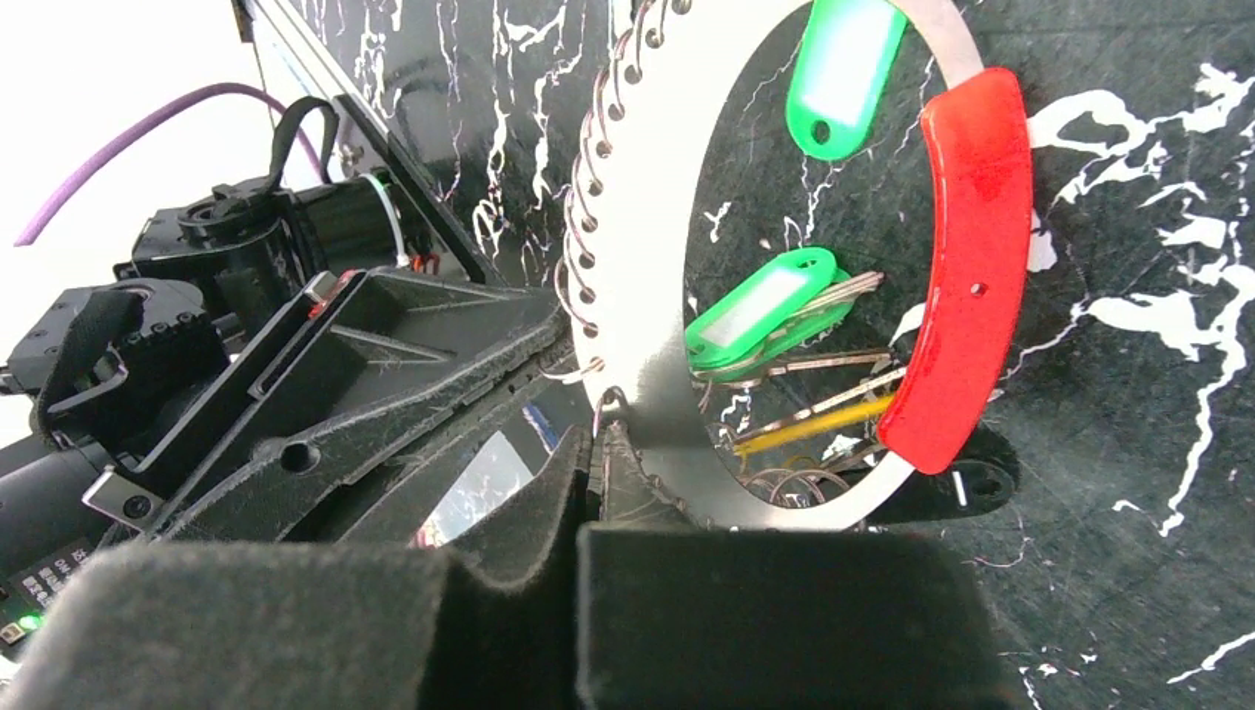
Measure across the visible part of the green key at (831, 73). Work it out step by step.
Physical size ≈ 2.2 cm
Opposite edges: (797, 63), (883, 89)
Apparent size = √((883 − 797)² + (89 − 63)²) = 90 px
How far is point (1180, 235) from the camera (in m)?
0.112
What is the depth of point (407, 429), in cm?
16.6
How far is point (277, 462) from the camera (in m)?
0.160
